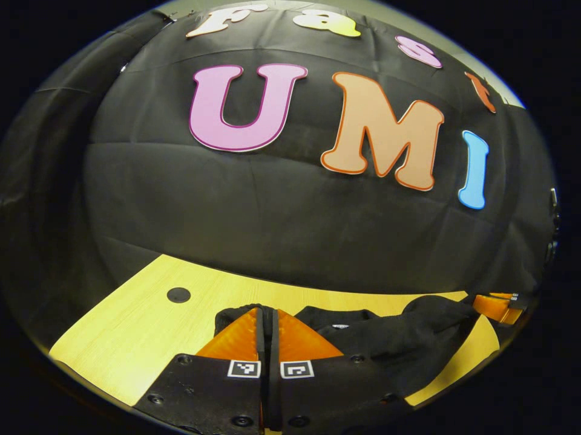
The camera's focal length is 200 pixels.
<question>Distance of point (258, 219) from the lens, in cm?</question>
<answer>45.1 cm</answer>
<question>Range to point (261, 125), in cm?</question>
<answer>38.5 cm</answer>
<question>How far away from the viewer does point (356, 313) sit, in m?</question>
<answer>0.366 m</answer>
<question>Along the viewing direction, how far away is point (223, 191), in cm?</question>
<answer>42.7 cm</answer>
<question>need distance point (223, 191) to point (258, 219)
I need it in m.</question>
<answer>0.113 m</answer>
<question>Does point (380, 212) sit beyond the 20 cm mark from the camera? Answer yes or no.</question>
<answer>yes</answer>
